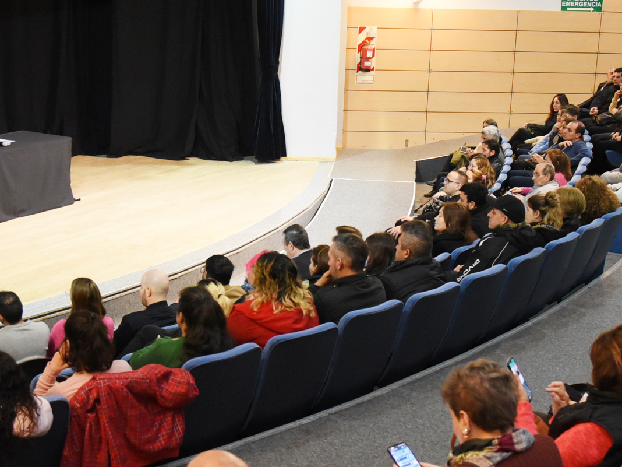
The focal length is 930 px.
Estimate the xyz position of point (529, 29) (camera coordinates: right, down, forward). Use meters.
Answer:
(3.17, -2.94, 13.80)

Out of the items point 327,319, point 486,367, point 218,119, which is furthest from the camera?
point 218,119

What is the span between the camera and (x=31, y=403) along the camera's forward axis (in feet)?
11.0

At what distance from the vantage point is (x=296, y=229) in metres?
6.18

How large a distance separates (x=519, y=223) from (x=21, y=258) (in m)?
4.28

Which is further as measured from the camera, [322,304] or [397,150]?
[397,150]

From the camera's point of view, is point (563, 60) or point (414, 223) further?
point (563, 60)

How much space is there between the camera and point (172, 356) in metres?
3.97

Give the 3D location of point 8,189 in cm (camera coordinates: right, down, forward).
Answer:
(-301, -43, 929)

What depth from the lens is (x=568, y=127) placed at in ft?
31.2

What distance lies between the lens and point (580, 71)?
45.8ft

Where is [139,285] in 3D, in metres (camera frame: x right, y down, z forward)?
(-1.37, 0.42, 7.42)

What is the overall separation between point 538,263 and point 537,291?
0.36 metres

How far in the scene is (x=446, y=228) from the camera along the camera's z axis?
6288 mm

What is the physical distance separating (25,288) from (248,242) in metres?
2.33

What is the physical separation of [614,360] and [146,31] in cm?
1114

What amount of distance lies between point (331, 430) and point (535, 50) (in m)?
10.8

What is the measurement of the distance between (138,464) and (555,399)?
1.65 meters

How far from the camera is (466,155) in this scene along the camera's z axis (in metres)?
9.10

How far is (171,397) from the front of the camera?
11.8 ft

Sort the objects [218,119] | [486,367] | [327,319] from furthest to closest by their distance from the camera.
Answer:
[218,119] > [327,319] > [486,367]

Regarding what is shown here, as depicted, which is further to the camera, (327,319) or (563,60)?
(563,60)

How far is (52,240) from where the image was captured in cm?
862
